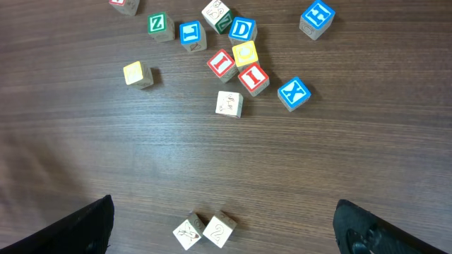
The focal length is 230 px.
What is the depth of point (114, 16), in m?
0.40
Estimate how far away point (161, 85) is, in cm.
36.2
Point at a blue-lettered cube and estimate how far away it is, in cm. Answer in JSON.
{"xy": [316, 20], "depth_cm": 28.3}
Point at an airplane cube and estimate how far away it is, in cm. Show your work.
Location: (193, 39)
Edge pixels: (190, 22), (195, 50)
Apparent size = √((195 − 190)² + (50 − 22)²) = 28 px
Actual size ≈ 3.9 cm
Distance from the camera = focal length × actual size / apparent size = 230 × 3.9 / 28 = 32.0 cm
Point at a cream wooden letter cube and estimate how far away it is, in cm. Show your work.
Location: (222, 225)
Edge pixels: (209, 222), (228, 235)
Apparent size = √((228 − 209)² + (235 − 222)²) = 23 px
Actual size ≈ 2.9 cm
Distance from the camera = focal length × actual size / apparent size = 230 × 2.9 / 23 = 29.0 cm
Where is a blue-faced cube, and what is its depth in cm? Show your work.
Location: (294, 94)
Edge pixels: (282, 102), (304, 86)
Apparent size = √((304 − 282)² + (102 − 86)²) = 27 px
Actual size ≈ 3.2 cm
Distance from the camera = focal length × actual size / apparent size = 230 × 3.2 / 27 = 27.3 cm
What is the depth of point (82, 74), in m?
0.40
